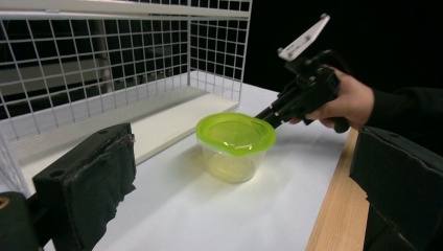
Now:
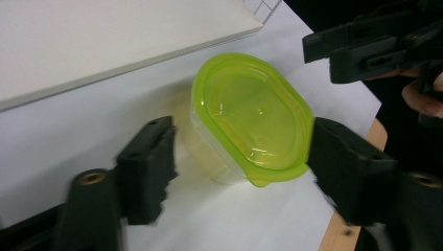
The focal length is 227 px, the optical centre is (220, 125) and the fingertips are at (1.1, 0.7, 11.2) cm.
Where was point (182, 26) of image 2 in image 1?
[188, 119]
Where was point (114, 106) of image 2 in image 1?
[162, 166]
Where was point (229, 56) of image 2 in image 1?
[211, 114]
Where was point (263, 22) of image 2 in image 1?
[238, 100]
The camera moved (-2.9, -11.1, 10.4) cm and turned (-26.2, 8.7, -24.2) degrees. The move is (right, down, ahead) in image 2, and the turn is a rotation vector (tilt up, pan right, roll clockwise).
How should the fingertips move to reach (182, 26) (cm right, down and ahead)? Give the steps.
In image 1: (188, 119)
Lens distortion: small
Corrected for the turn = (188, 119) rotated by (26.2, -8.7, 24.2) degrees = (176, -17)
Parallax in y = -17 - 26 = -43 px
Pixels from centre = -17 - 125 = -142 px
Depth = (focal length * move down - pixels from centre * move ahead) / parallax = (227 * (-11.1) - (-142) * 10.4) / (-43) = (-2519.7 - (-1476.8)) / (-43) = -1042.9 / (-43) = 24.3 cm
Right of the camera = (x - centre x) * depth / focal length = (182 - 220) * 24.3 / 227 = -4.1 cm
Down from the camera = (y - centre y) * depth / focal length = (26 - 125) * 24.3 / 227 = -10.6 cm
From the fingertips = (right, down, depth) - fingertips = (-4.1, -10.6, 24.3) - (1.1, 0.7, 11.2) = (-5.2, -11.3, 13.1) cm
Is that point where the fingertips would close? no
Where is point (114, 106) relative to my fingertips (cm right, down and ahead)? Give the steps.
In image 1: (162, 166)
Lens distortion: small
Corrected for the turn = (162, 166) rotated by (26.2, -8.7, 24.2) degrees = (130, 23)
Parallax in y = 23 - 106 = -83 px
Pixels from centre = 23 - 125 = -102 px
Depth = (focal length * move down - pixels from centre * move ahead) / parallax = (227 * (-11.1) - (-102) * 10.4) / (-83) = (-2519.7 - (-1060.8)) / (-83) = -1458.9 / (-83) = 17.6 cm
Right of the camera = (x - centre x) * depth / focal length = (114 - 220) * 17.6 / 227 = -8.2 cm
Down from the camera = (y - centre y) * depth / focal length = (106 - 125) * 17.6 / 227 = -1.5 cm
From the fingertips = (right, down, depth) - fingertips = (-8.2, -1.5, 17.6) - (1.1, 0.7, 11.2) = (-9.3, -2.2, 6.4) cm
Is that point where the fingertips would close? no
